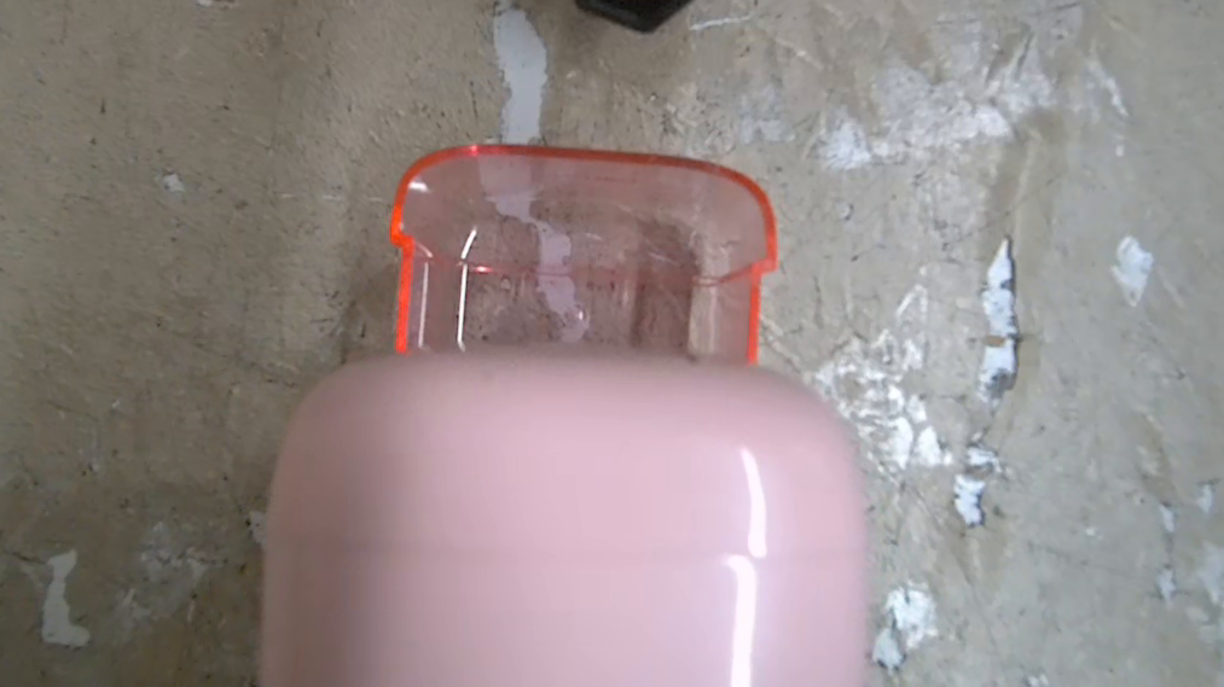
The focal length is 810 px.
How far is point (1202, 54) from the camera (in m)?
0.151
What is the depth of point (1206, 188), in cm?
14.7
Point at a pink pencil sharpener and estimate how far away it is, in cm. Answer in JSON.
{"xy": [558, 657], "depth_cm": 6.2}
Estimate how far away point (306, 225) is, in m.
0.156
